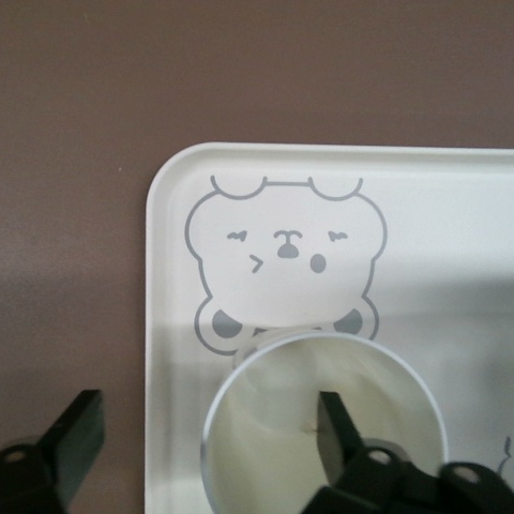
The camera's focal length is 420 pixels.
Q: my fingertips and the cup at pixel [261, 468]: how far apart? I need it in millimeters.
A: 50
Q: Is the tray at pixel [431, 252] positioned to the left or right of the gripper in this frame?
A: right
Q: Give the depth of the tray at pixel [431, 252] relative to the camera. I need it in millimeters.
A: 216
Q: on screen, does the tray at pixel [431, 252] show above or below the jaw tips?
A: above
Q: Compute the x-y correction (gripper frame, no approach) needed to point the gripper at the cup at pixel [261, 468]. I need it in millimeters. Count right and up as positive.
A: (22, -37)
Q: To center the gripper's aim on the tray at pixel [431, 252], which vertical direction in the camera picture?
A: up
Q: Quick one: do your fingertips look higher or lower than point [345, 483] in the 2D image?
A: higher
